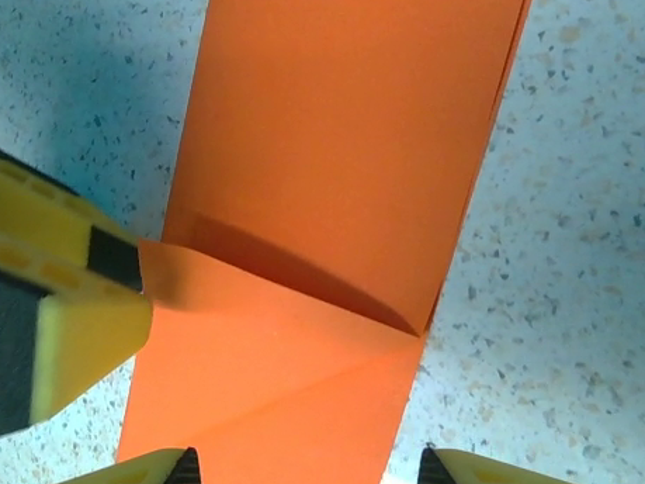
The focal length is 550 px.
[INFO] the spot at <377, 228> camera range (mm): 152
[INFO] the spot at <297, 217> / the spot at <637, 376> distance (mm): 96
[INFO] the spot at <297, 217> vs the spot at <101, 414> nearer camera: spot at <297, 217>
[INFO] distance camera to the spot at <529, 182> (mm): 133
